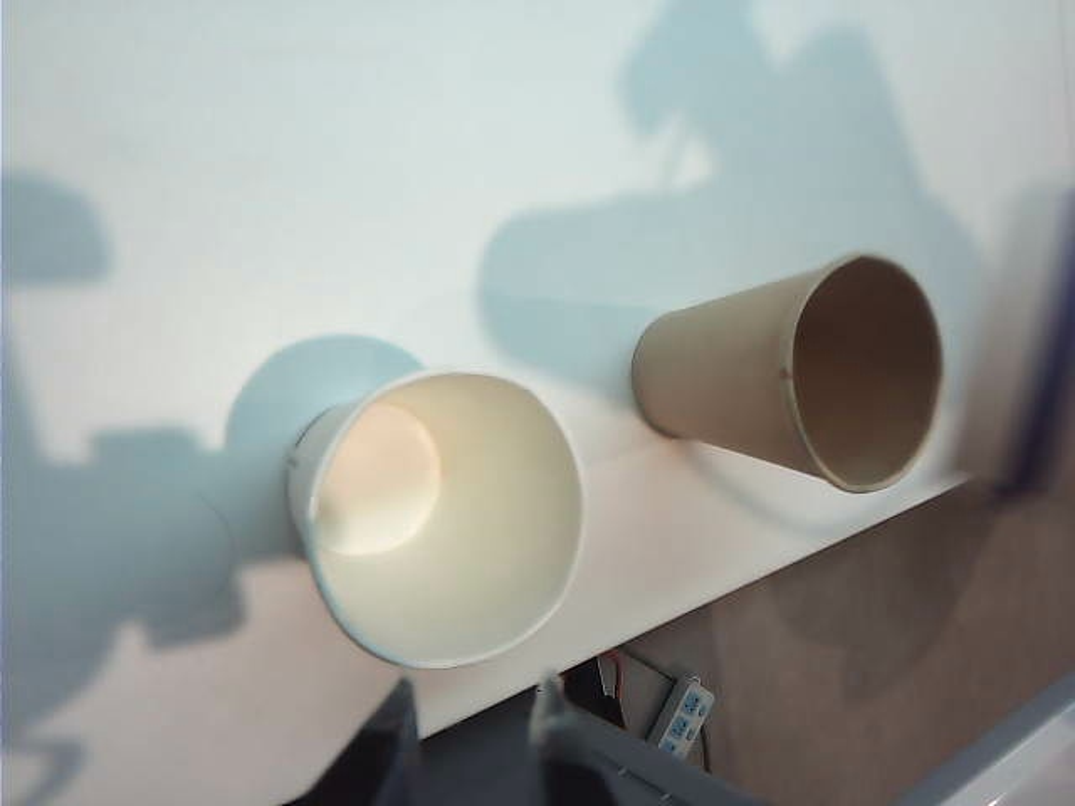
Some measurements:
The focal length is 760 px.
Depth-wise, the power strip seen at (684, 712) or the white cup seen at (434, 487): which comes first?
The white cup
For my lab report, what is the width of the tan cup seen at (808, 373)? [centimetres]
Roughly 6.5 cm
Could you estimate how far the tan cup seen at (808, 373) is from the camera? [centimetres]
Roughly 30.2 cm
